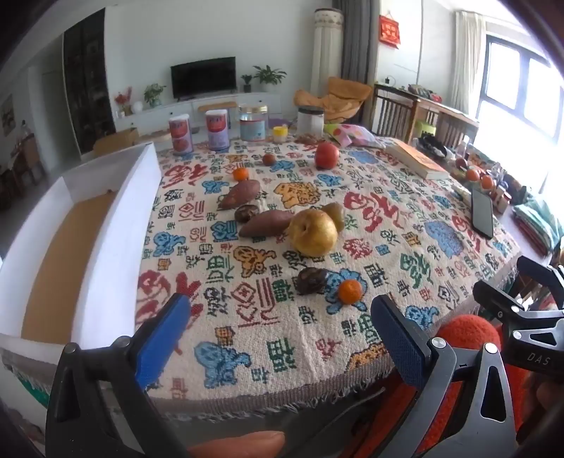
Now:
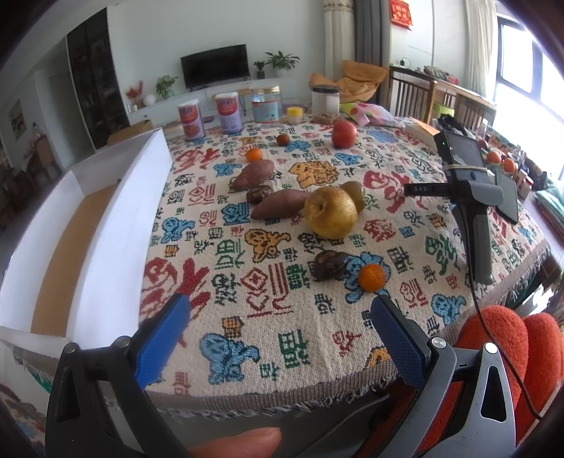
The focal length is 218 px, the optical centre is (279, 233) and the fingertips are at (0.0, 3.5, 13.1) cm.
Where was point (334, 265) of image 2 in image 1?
[316, 280]
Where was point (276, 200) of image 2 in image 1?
[263, 220]
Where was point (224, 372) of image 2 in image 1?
[218, 377]
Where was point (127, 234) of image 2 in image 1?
[123, 247]
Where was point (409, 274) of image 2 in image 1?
[384, 288]
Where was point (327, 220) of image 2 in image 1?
[310, 239]
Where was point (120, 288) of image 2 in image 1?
[118, 298]
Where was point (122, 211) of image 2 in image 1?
[119, 225]
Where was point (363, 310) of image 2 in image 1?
[342, 320]
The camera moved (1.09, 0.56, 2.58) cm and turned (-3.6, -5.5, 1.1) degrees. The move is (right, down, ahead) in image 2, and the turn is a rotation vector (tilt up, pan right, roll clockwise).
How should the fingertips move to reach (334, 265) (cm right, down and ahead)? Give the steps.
Same point in image 1: (316, 280)
Lens distortion: small
Without the rotation = (316, 280) rotated by (3.6, 5.5, -1.1) degrees = (338, 266)
Parallax in x = 338 - 334 = 4 px, too small to triangulate
Depth by eye: about 22.1 cm
Right of the camera: about 5.7 cm
Down from the camera: about 3.4 cm
From the fingertips = (right, down, depth) - fingertips = (5.7, 3.4, 22.1) - (0.0, 3.5, 13.1) = (5.7, -0.1, 9.0) cm
Would closing now pinch that exact spot? no
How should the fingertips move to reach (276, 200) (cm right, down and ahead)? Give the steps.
Same point in image 1: (263, 220)
Lens distortion: small
Without the rotation = (263, 220) rotated by (3.6, 5.5, -1.1) degrees = (284, 206)
Parallax in x = 284 - 276 = 8 px, too small to triangulate
Depth by eye: about 29.6 cm
Right of the camera = (x - centre x) * depth / focal length = (276 - 279) * 29.6 / 218 = -0.4 cm
Down from the camera = (y - centre y) * depth / focal length = (200 - 233) * 29.6 / 218 = -4.5 cm
From the fingertips = (right, down, depth) - fingertips = (-0.4, -4.5, 29.6) - (0.0, 3.5, 13.1) = (-0.4, -8.0, 16.5) cm
Would closing now pinch that exact spot? no
